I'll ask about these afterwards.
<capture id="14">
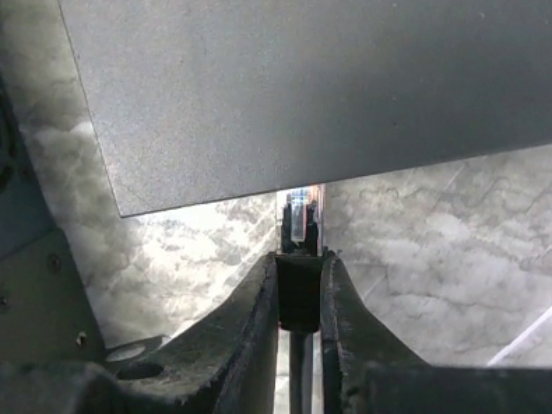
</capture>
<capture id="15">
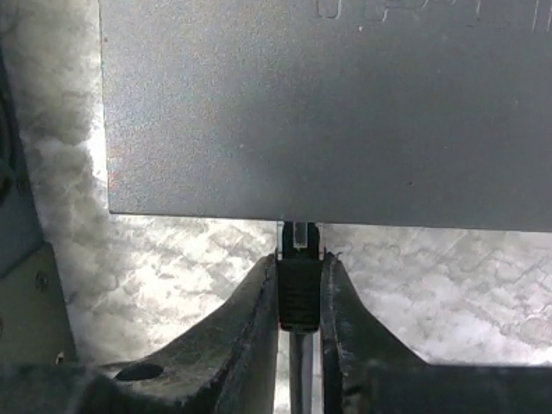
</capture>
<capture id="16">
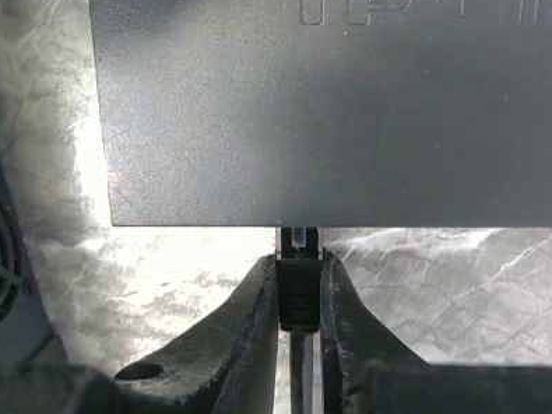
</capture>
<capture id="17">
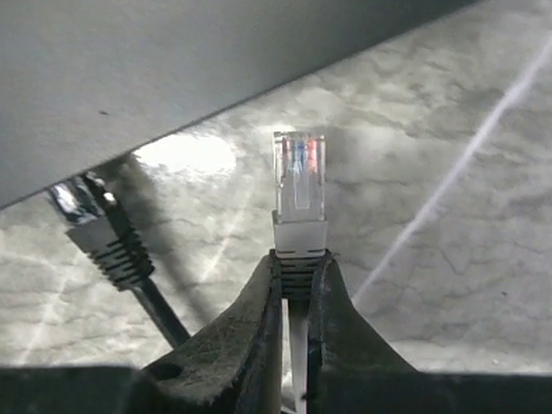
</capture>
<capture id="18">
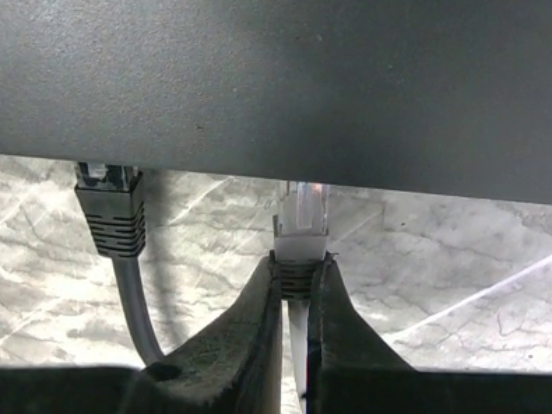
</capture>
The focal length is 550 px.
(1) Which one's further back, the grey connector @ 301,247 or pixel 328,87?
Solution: the grey connector @ 301,247
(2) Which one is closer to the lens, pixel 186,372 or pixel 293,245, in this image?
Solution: pixel 186,372
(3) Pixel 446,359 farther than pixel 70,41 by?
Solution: 77 millimetres
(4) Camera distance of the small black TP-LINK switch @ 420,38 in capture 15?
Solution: 111 millimetres
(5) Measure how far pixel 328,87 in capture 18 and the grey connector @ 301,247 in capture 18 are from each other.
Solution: 48 millimetres
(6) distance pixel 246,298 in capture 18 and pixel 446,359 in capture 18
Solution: 94 millimetres
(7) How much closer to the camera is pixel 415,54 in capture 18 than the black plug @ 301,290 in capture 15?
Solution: 45 millimetres
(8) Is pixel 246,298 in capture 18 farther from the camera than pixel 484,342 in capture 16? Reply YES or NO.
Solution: NO
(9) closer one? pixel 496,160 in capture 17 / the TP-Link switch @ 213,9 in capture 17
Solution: the TP-Link switch @ 213,9 in capture 17
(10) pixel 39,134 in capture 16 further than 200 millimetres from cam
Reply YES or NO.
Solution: NO
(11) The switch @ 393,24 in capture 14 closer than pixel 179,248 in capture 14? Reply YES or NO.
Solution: YES
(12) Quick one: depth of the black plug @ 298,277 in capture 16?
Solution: 138 millimetres
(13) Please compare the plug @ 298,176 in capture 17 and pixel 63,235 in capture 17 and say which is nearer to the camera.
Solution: the plug @ 298,176 in capture 17
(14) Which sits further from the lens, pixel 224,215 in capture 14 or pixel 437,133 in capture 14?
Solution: pixel 224,215 in capture 14
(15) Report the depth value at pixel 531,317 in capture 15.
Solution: 157 millimetres
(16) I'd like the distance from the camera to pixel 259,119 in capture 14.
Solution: 122 millimetres
